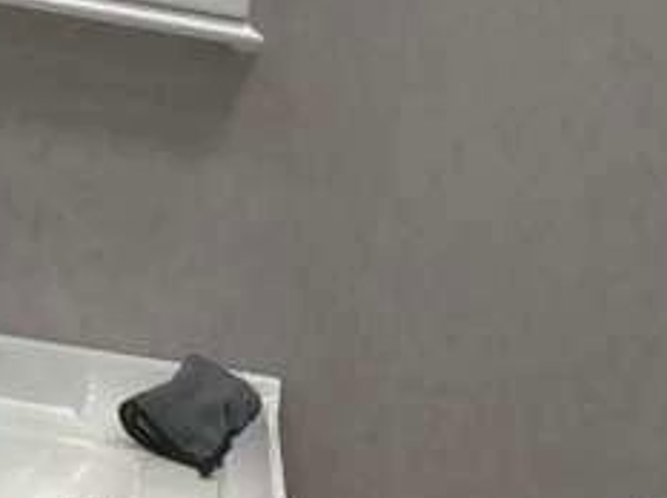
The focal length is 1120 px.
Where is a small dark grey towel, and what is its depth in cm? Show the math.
Location: (190, 422)
Edge pixels: (159, 388), (230, 441)
Apparent size = √((230 − 159)² + (441 − 388)²) = 89 px
Real size ≈ 8.7 cm
Depth = focal length × real size ÷ apparent size = 1120 × 8.7 ÷ 89 = 109.5 cm
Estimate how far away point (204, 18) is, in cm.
107.7
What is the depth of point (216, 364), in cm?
122.5
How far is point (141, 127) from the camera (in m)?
1.186
